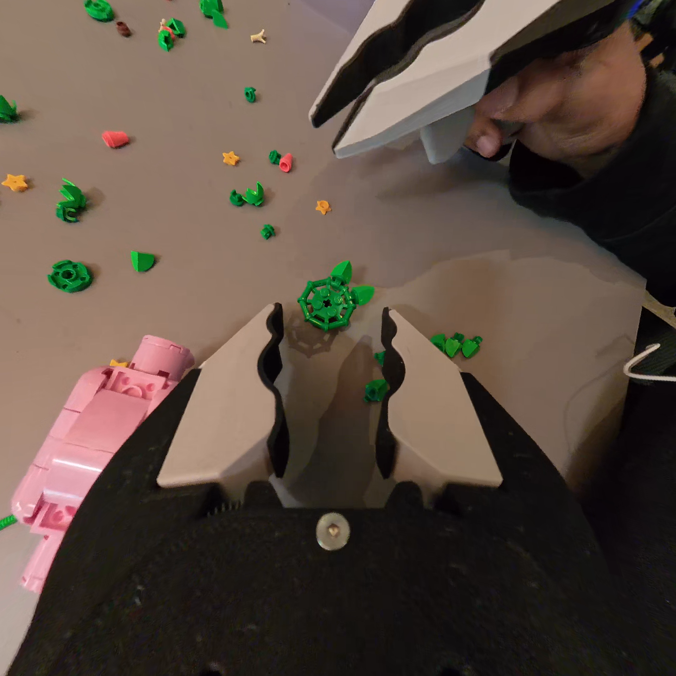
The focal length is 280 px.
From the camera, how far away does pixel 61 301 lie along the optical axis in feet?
0.452

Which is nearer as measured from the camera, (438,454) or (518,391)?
(438,454)

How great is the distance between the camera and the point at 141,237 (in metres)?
0.155

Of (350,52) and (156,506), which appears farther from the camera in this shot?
(350,52)

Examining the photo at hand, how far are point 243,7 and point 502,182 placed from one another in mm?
249

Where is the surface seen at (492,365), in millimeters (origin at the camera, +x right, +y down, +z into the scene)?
(97, 17, 178)

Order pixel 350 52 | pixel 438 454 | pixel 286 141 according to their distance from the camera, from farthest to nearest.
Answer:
pixel 286 141 > pixel 350 52 > pixel 438 454

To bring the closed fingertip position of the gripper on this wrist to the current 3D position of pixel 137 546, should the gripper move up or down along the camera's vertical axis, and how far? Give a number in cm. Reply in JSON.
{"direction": "down", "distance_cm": 5.2}

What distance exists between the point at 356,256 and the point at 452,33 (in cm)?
10.2

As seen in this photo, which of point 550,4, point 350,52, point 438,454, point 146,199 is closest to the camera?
point 438,454

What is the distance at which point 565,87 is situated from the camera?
131 mm

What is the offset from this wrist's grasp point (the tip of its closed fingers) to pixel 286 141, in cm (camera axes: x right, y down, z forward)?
(-3.5, -12.1, 4.3)

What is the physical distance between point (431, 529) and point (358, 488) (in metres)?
0.100

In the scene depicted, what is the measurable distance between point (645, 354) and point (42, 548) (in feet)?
1.067

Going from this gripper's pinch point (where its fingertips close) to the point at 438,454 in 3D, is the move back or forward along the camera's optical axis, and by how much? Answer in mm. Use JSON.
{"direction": "back", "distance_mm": 85}

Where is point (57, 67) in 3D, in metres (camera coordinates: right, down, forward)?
(-0.172, -0.166, 0.174)

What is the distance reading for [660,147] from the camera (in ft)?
0.548

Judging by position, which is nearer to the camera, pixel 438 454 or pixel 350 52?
pixel 438 454

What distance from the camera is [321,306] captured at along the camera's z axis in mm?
143

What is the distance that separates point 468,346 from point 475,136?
0.130m

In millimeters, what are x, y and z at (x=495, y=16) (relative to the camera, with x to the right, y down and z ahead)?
(58, -119, 105)

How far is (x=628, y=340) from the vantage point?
0.207 m

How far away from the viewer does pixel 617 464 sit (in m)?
0.162

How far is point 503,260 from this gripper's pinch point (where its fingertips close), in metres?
0.137

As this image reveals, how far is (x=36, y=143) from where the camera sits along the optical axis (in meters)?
0.158

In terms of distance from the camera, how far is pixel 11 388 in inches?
4.87

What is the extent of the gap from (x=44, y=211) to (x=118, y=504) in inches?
6.83
